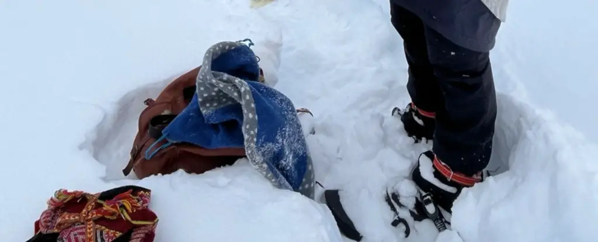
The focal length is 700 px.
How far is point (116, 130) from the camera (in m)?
2.544
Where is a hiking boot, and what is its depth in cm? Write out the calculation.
Location: (441, 180)
Edges: (415, 167), (460, 191)
Span in the image = sqrt((460 - 415)^2 + (191 - 167)^2) = 51 px
True span: about 16.3 cm
Depth = focal length * true span / span in the image = 700 * 16.3 / 51 = 223.7 cm
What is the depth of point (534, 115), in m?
2.103
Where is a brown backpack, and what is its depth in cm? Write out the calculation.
Location: (175, 150)
Edges: (171, 172), (176, 78)
Span in the image = sqrt((176 - 171)^2 + (172 - 78)^2) = 94 px
True span: about 30.1 cm
Depth = focal length * true span / span in the image = 700 * 30.1 / 94 = 224.1 cm
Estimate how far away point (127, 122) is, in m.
2.594
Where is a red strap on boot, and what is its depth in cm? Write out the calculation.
Location: (455, 175)
Edges: (433, 165), (476, 183)
Span in the image = sqrt((476 - 433)^2 + (183 - 165)^2) = 47 px
True span: about 14.4 cm
Depth = focal length * true span / span in the image = 700 * 14.4 / 47 = 214.5 cm
